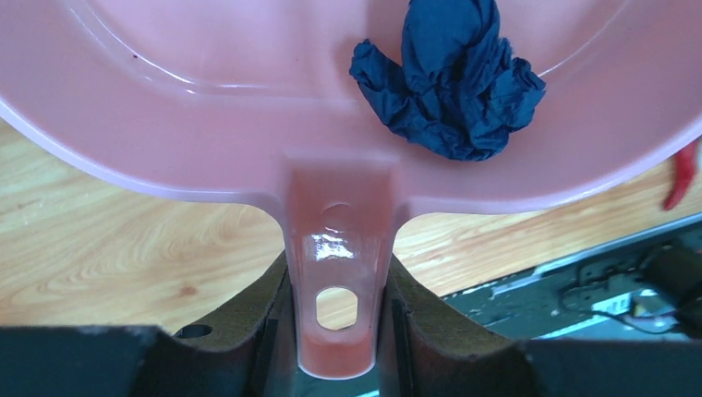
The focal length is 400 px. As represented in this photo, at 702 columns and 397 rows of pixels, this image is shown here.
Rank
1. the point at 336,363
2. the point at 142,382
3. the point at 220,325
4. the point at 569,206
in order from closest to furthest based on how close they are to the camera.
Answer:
the point at 142,382 < the point at 220,325 < the point at 336,363 < the point at 569,206

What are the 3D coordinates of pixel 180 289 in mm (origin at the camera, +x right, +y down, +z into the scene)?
(-170, 91, 392)

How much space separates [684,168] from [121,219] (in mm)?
550

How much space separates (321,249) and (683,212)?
53.2cm

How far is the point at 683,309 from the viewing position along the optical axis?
1.358ft

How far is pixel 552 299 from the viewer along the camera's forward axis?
0.487 metres

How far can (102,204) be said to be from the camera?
33.7 centimetres

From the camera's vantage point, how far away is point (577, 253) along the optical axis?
464 millimetres

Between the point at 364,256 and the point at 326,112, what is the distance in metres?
0.037

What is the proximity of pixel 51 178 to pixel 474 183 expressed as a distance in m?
0.357

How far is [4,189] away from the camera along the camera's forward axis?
0.317 m

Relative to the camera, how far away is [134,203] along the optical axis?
0.342 meters

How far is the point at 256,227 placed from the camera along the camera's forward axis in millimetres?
375

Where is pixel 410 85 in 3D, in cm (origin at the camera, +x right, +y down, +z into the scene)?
(1.4, -2.6, 9.2)

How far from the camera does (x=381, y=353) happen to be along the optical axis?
0.116 metres

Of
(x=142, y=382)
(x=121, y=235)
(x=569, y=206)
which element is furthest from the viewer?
(x=569, y=206)

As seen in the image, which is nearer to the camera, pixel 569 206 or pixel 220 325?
pixel 220 325

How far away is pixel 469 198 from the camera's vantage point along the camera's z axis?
0.087 metres

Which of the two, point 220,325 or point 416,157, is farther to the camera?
point 416,157

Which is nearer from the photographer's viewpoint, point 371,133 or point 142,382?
point 142,382

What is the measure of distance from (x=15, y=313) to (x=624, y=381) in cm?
49.5

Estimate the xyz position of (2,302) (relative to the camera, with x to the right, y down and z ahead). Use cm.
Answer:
(-32.9, 9.8, 36.4)

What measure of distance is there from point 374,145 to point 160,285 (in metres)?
0.361
